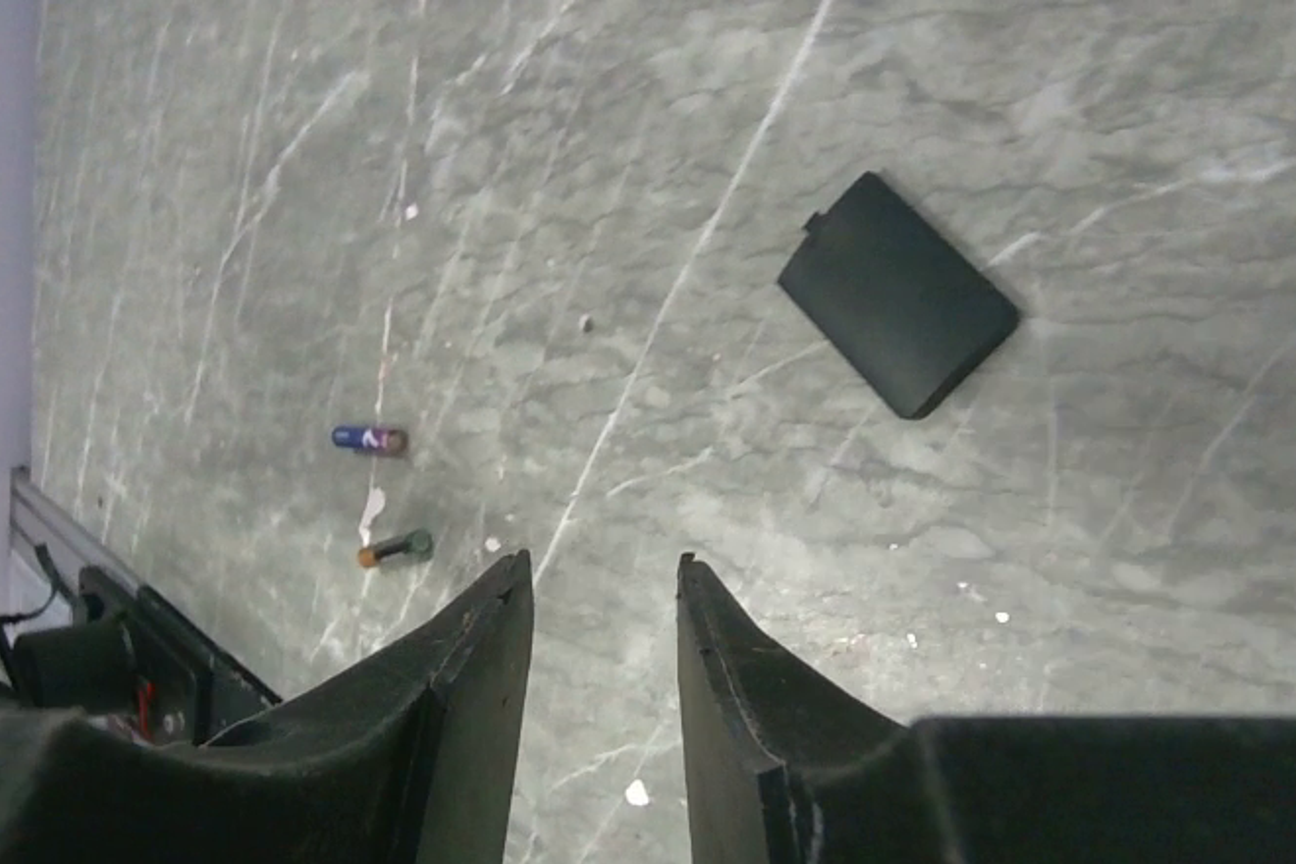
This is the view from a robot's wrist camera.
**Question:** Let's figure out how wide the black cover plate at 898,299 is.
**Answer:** 3.7cm

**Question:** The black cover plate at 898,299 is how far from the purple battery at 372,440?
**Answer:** 23.3cm

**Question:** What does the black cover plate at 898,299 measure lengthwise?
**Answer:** 5.9cm

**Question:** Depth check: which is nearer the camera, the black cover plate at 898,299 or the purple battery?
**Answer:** The black cover plate

